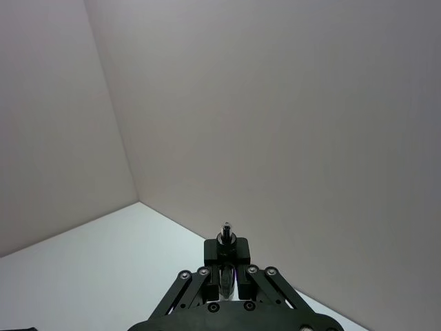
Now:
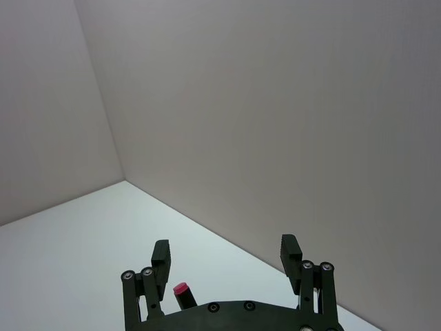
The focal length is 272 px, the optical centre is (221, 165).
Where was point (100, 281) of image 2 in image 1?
[121, 301]
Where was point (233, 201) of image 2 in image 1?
[244, 222]
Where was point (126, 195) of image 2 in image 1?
[140, 217]
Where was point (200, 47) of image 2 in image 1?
[212, 85]
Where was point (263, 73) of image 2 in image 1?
[270, 108]
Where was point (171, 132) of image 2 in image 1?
[184, 158]
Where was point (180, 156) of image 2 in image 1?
[192, 181]
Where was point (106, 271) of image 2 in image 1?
[125, 291]
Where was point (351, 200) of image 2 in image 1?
[353, 220]
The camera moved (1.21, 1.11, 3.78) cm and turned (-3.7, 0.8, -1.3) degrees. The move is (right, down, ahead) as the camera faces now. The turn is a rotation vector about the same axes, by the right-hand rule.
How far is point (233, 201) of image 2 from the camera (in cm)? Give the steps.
In image 1: (244, 222)
Lens distortion: small
With the camera's turn undone = (244, 222) rotated by (3.7, -0.8, 1.3) degrees = (239, 204)
Parallax in x = 239 - 233 = 6 px, too small to triangulate
Estimated depth ~ 45.4 cm
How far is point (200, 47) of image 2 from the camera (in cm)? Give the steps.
In image 1: (212, 85)
Lens distortion: small
With the camera's turn undone = (212, 85) rotated by (3.7, -0.8, 1.3) degrees = (210, 65)
Parallax in y = 65 - 47 = 18 px
Pixels from centre = 65 - 165 = -100 px
Depth = (focal length * move down - pixels from centre * move ahead) / parallax = (272 * 1.11 - (-100) * 3.78) / 18 = (301.92 - (-378)) / 18 = 679.92 / 18 = 37.8 cm
